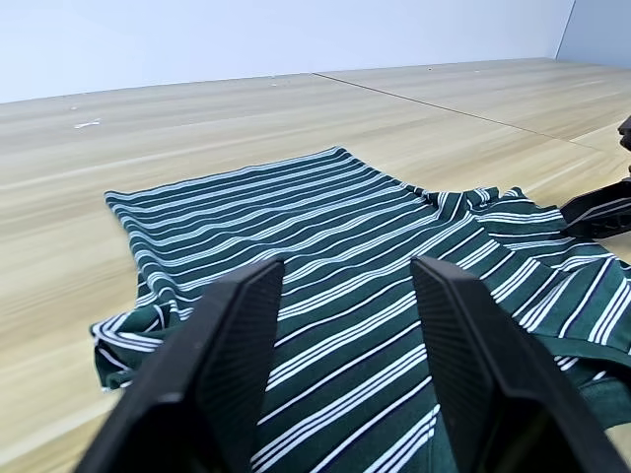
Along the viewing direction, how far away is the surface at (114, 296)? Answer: 20.2cm.
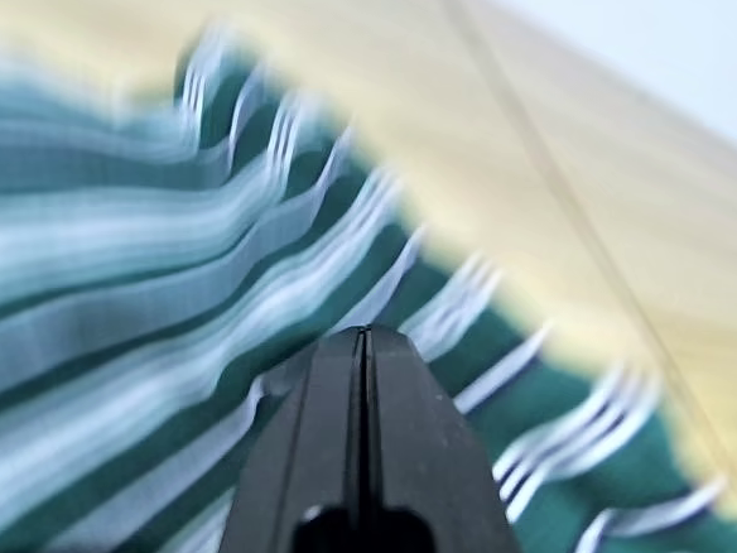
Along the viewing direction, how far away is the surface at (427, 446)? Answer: 6.2cm.
